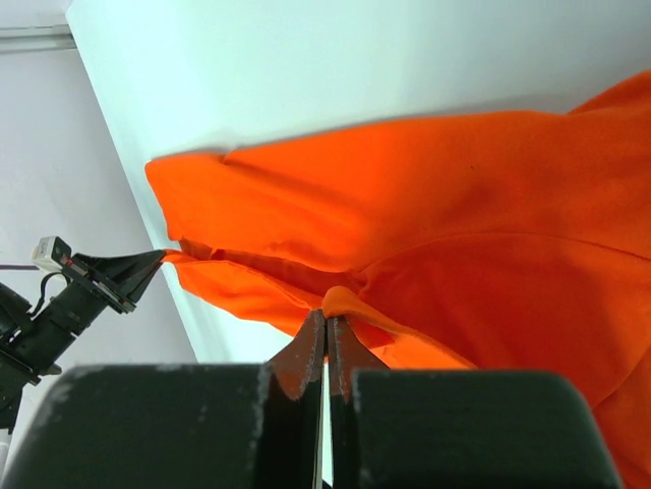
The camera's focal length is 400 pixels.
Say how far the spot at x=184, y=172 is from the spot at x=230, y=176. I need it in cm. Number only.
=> 10.1
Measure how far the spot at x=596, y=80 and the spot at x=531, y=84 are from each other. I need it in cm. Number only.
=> 2.8
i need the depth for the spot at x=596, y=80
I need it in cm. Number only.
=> 16.8
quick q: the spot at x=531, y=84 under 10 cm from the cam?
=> no
